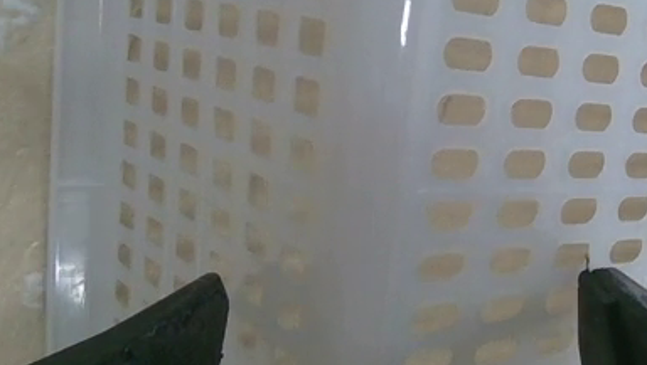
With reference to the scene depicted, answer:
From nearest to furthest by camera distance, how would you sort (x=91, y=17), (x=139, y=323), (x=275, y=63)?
(x=139, y=323) → (x=275, y=63) → (x=91, y=17)

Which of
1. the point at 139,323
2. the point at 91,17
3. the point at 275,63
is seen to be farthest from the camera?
the point at 91,17

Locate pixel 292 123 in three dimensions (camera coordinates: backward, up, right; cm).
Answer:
(-13.7, 1.1, -0.5)

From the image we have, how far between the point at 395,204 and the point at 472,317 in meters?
0.031

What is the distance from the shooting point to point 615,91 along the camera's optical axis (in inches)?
5.60

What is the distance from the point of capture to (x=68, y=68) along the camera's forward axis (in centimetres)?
19.4

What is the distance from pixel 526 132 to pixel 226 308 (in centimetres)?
7.0

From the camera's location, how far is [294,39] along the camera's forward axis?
0.134 metres

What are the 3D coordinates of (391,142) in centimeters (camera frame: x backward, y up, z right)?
(-12.4, 0.7, 1.2)

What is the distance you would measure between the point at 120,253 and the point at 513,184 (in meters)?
0.110

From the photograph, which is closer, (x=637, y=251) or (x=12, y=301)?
(x=637, y=251)

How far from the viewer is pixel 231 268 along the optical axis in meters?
0.159

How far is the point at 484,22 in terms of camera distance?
12.5 centimetres

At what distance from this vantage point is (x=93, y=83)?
7.75 inches

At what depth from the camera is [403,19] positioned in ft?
0.393

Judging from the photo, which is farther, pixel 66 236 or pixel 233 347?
pixel 66 236

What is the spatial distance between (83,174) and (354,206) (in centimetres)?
10.0

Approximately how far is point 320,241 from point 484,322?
0.124 feet

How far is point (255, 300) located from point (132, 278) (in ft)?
0.186

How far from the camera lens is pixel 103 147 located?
7.87 inches

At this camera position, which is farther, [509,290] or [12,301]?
[12,301]

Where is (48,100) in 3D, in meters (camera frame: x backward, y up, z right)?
(-0.194, 0.021, -0.067)

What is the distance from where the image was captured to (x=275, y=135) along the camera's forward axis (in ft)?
0.466
